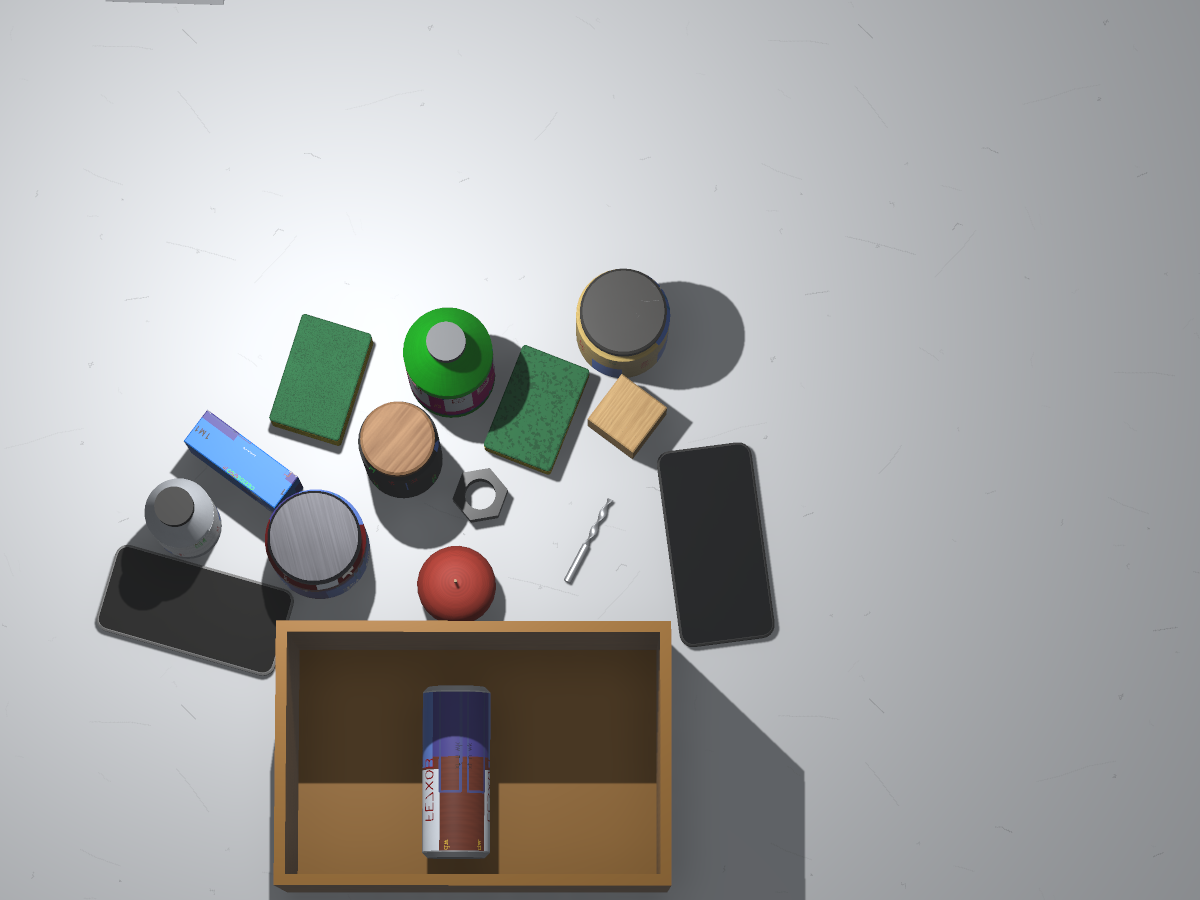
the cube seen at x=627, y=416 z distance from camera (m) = 3.7
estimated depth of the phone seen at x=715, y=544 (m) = 3.7
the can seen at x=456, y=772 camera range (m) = 3.7
